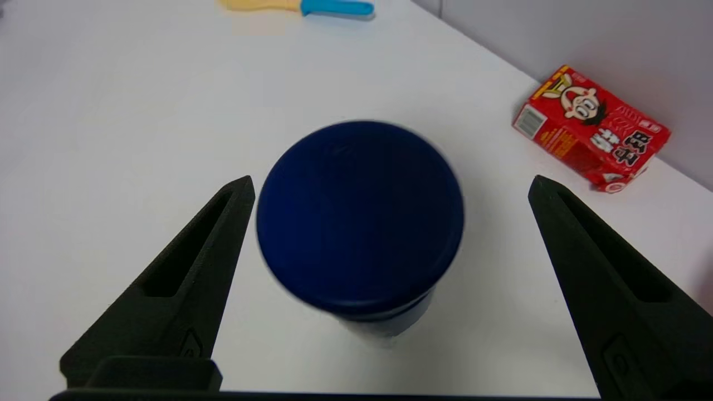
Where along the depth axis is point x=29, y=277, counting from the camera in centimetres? 28.7 cm
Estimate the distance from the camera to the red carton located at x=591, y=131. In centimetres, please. 26.3 cm
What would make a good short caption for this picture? Gripper poised over a blue-topped object
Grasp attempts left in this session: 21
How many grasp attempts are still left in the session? 21 grasp attempts
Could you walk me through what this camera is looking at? A pair of black gripper fingers reaches over a white surface, with a round dark blue object standing between them. A small red box with a cartoon face lies off to the right, and part of something with a bright blue end and a yellowish end shows at the top.
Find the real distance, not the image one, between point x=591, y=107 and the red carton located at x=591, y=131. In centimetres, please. 2.2 cm
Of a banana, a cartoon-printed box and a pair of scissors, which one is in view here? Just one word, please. Box
